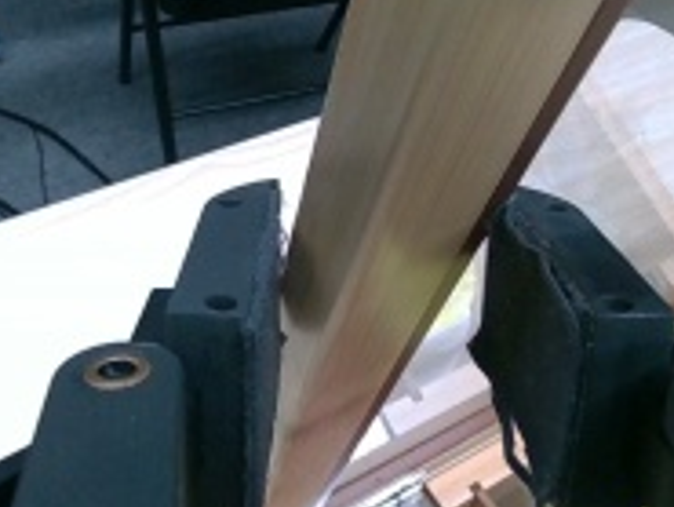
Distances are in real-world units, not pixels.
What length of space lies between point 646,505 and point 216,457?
4.3 centimetres

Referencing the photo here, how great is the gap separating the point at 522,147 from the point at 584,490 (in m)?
0.04

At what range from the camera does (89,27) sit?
1.72 m

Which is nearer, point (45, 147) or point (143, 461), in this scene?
point (143, 461)

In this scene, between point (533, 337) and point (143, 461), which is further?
point (533, 337)

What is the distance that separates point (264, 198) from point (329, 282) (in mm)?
15

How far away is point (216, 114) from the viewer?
1544 mm

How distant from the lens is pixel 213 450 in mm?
78

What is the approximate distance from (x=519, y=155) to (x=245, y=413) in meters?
0.04

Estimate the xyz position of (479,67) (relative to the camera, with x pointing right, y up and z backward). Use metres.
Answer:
(0.013, 0.017, -0.070)

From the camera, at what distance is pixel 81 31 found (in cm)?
171.3

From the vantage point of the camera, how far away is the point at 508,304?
9.3 cm

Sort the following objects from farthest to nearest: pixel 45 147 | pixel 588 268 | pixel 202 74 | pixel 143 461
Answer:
pixel 202 74 > pixel 45 147 > pixel 588 268 > pixel 143 461

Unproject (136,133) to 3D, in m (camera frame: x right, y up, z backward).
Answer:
(-0.380, 0.229, -1.484)

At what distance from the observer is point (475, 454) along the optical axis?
0.857 ft

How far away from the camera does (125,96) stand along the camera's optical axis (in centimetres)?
155.8

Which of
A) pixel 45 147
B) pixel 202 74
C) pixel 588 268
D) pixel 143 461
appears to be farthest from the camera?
pixel 202 74

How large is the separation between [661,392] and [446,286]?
0.04 metres

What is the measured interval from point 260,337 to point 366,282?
18 millimetres

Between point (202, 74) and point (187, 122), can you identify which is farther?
point (202, 74)

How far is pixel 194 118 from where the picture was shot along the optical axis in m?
1.53

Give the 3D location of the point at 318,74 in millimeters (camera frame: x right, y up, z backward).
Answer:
(-39, 381, -1668)

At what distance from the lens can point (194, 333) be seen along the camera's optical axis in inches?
2.97
